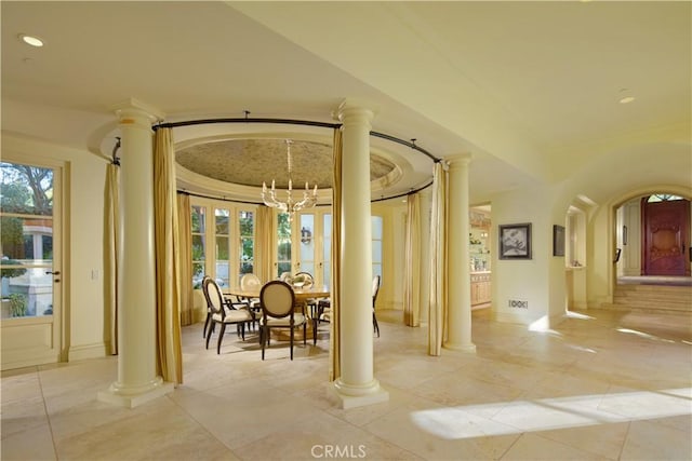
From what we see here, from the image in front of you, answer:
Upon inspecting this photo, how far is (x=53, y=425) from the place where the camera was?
260 cm

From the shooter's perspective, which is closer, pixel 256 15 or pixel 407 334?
pixel 256 15

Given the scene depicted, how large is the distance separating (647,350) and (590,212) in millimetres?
4830

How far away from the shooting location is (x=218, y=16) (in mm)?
1888

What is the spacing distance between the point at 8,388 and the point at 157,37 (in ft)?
11.7

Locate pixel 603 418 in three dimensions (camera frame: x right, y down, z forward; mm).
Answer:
(1950, 1422, 2701)

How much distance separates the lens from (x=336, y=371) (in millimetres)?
3258

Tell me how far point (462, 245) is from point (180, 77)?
3.62 m

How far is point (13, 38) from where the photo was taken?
2.07 m

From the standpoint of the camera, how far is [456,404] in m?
2.95

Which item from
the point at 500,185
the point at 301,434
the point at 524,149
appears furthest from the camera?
the point at 500,185

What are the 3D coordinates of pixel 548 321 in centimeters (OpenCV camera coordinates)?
(340, 152, 599)

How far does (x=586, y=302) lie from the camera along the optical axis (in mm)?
8484

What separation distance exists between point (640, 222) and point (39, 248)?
16781 millimetres

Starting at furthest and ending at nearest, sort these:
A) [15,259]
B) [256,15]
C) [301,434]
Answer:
[15,259] → [301,434] → [256,15]

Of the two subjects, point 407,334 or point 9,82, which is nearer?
point 9,82

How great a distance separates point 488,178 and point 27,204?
6132 mm

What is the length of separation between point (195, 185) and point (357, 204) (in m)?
4.39

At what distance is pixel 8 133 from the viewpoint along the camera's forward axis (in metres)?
3.76

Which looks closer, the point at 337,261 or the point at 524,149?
the point at 337,261

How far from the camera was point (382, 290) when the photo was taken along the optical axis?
8.45m

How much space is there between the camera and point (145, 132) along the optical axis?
122 inches

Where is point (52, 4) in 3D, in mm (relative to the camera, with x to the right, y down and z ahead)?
(-1488, -1145, 1811)
